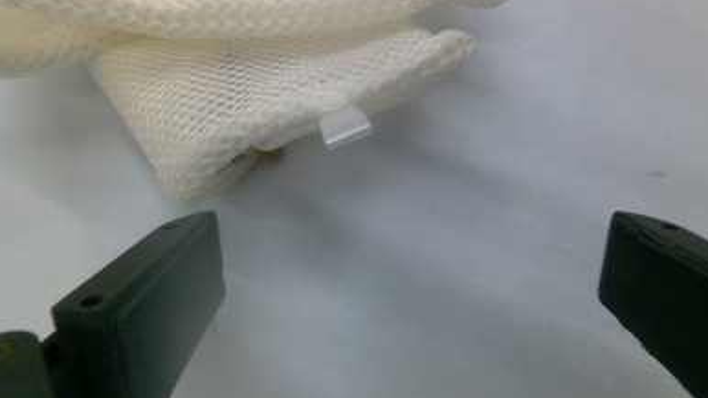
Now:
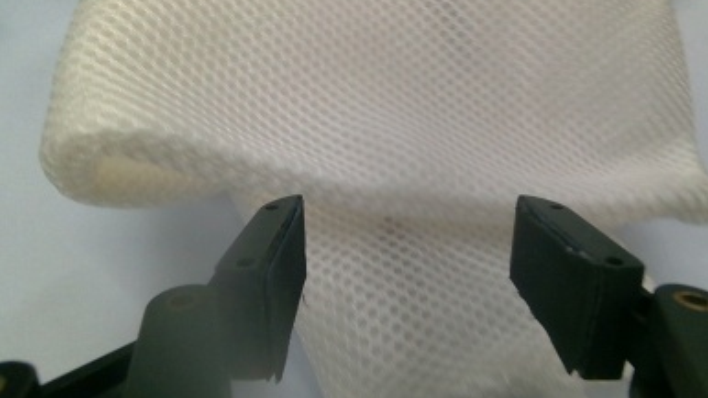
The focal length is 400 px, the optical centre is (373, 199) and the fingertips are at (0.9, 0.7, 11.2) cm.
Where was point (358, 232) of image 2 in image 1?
[201, 67]
